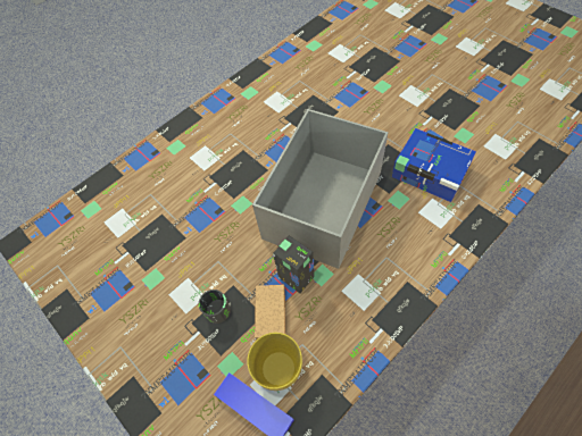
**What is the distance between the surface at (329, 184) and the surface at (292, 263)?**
approx. 20.4 cm

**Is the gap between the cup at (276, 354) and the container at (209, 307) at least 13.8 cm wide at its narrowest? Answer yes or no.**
no

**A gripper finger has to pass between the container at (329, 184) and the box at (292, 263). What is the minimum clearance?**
approx. 1.6 cm

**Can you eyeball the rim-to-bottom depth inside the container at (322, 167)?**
approx. 9.9 cm

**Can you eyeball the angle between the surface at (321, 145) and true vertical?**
approx. 0°

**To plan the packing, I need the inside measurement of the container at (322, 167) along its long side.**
approx. 18.2 cm

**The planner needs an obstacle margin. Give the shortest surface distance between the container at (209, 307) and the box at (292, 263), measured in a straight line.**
approx. 8.0 cm

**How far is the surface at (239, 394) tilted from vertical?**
approx. 90°

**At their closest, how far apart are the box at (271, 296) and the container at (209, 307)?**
approx. 3.8 cm

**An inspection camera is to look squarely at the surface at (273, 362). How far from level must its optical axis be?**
approx. 89°

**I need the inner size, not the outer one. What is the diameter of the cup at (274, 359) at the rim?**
approx. 6.4 cm

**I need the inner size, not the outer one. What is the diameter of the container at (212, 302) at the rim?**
approx. 3.4 cm

